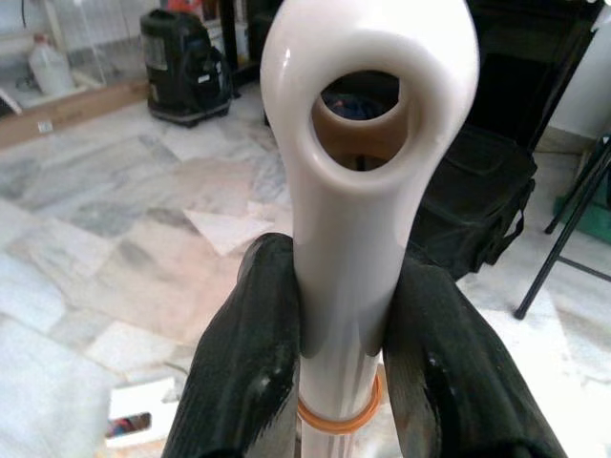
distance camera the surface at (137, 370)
33.4 in

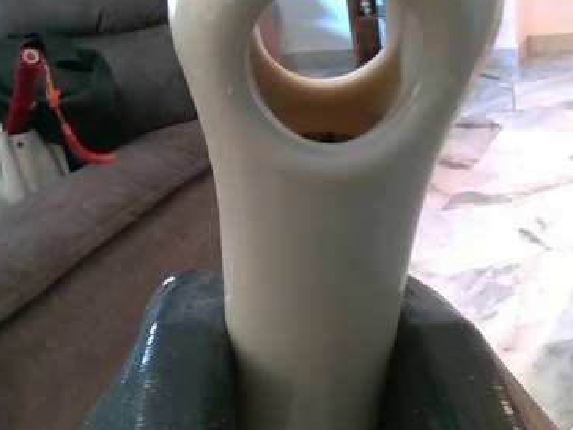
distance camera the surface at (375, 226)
2.5 in

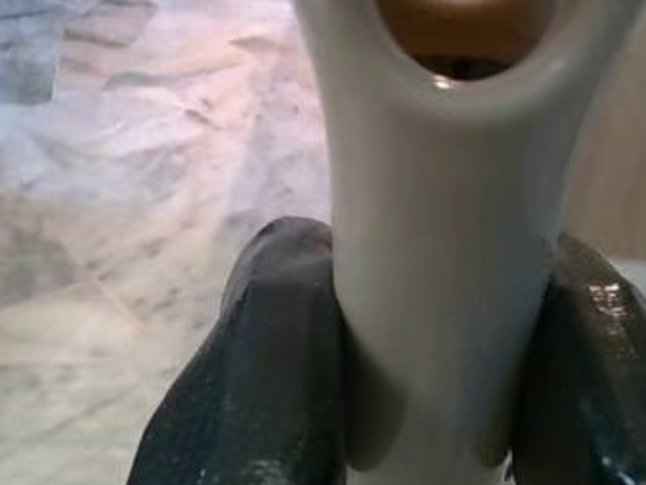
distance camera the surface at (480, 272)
2.7 in

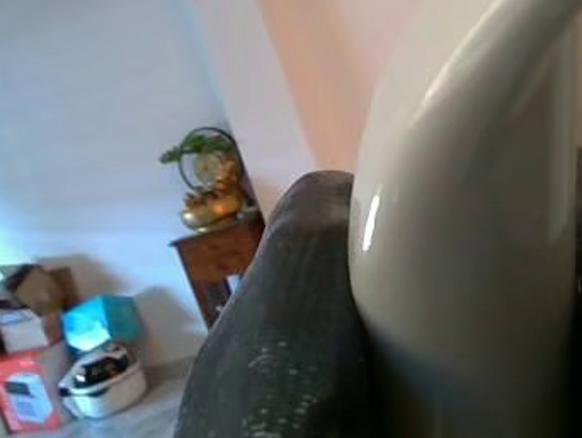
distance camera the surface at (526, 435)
2.6 in

